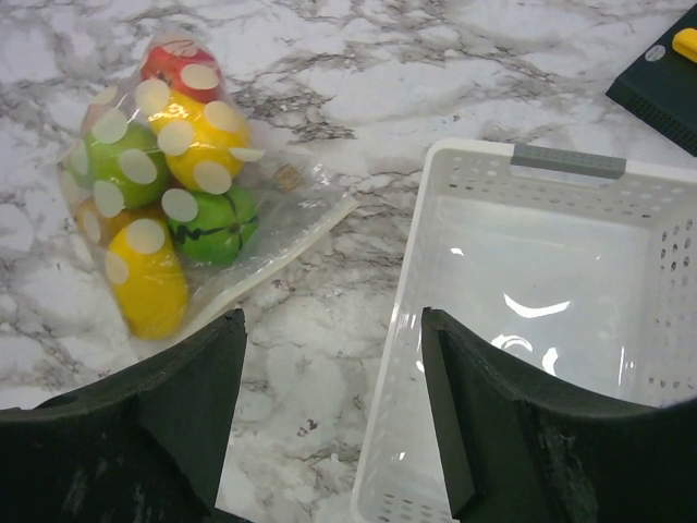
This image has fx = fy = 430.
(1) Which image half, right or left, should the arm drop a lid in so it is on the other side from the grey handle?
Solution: left
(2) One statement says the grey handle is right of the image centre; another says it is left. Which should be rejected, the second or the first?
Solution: the second
